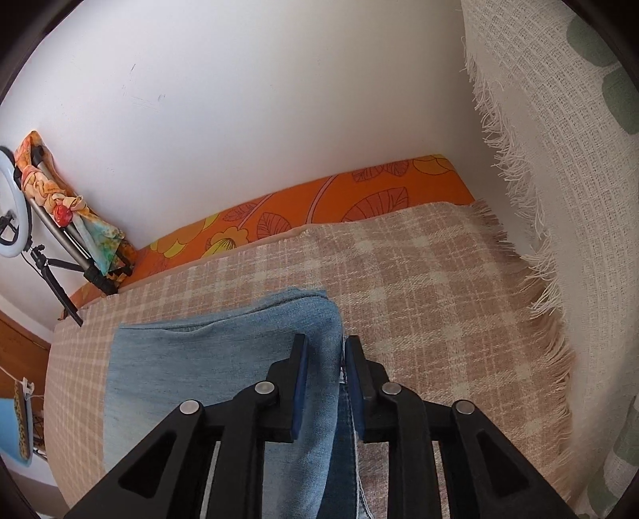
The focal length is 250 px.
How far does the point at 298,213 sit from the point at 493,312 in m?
0.202

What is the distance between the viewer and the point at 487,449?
0.150ft

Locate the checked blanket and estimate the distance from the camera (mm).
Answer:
[419,288], 158 mm

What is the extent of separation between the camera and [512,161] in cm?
10.5

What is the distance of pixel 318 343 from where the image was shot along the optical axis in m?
0.123

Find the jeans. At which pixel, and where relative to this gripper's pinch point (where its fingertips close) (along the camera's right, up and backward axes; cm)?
(208,359), offset (-7.3, -1.7, -1.0)

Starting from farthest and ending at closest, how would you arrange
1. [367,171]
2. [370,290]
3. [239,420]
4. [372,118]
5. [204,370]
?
1. [367,171]
2. [372,118]
3. [370,290]
4. [204,370]
5. [239,420]

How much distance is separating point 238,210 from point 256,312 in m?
0.197

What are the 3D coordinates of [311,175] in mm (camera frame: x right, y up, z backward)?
(-12, 116, -272)

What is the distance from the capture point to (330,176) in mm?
273

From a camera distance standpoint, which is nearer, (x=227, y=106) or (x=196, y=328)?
(x=196, y=328)

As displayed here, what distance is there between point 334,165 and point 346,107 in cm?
7.4

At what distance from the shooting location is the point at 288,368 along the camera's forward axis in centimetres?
8.9

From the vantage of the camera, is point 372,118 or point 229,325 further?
point 372,118

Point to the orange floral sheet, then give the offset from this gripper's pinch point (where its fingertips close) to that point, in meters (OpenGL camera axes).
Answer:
[359, 187], offset (0.039, 0.128, -0.117)

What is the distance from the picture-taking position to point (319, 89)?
184 millimetres

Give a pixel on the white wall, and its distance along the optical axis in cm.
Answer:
[239, 100], 18.4 cm

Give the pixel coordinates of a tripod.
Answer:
(24,215)

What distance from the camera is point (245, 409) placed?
6.5 cm

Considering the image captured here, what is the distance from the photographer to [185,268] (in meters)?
0.263

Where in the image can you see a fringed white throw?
(550, 168)

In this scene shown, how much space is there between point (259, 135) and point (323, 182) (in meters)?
0.091

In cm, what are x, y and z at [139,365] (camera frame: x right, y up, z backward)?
(-14.9, -7.4, -15.0)
